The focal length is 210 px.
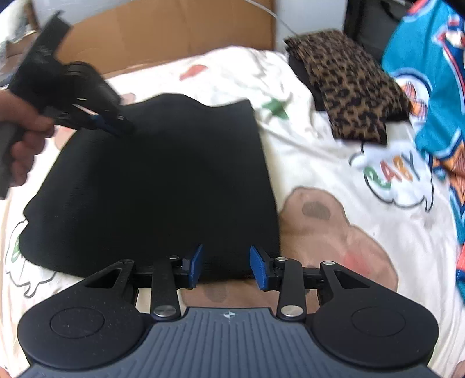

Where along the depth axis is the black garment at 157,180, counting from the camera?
Close to 0.228 metres.

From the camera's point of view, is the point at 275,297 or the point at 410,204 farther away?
That would be the point at 410,204.

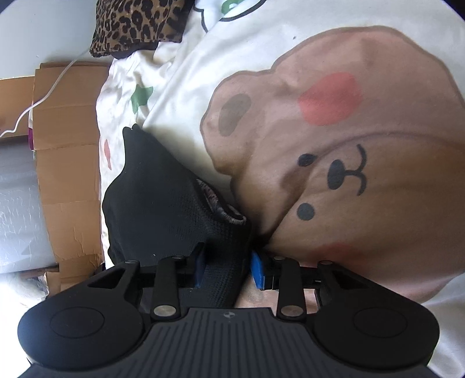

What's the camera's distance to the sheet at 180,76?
Around 0.184 metres.

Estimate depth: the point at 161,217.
I'd estimate 0.172 metres.

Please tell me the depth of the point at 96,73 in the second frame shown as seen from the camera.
I'd estimate 0.406 metres.

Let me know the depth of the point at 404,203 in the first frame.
Around 0.222 metres.

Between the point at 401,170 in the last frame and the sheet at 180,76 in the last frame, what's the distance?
0.198 metres

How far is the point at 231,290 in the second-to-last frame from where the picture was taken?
Roughly 0.182 metres.

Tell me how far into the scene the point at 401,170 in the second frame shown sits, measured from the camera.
It's about 0.076 metres away.

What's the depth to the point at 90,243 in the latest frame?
I'd say 0.735 metres.

